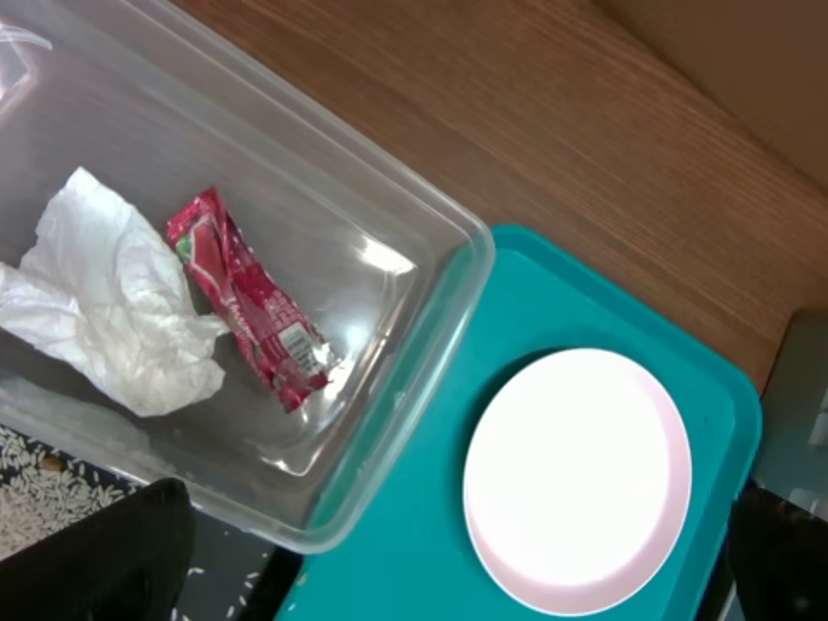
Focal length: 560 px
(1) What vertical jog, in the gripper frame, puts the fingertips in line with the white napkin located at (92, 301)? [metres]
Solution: down by 0.048 meters
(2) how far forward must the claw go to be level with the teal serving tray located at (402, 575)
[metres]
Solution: 0.184 meters
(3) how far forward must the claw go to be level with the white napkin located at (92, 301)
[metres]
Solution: 0.187 meters
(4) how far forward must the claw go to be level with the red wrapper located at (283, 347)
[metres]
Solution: 0.208 meters
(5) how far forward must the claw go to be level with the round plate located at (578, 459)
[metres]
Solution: 0.255 meters
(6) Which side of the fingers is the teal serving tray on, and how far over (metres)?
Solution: left by 0.041 meters
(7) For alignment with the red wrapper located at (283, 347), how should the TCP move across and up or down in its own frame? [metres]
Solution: left by 0.104 meters, then down by 0.087 meters
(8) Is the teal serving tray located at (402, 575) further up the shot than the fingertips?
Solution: no
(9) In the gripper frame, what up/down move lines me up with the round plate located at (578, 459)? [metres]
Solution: down by 0.209 meters
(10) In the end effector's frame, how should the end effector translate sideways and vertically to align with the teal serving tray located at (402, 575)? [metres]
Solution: left by 0.041 meters, then down by 0.246 meters
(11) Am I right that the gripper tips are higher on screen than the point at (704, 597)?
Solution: yes
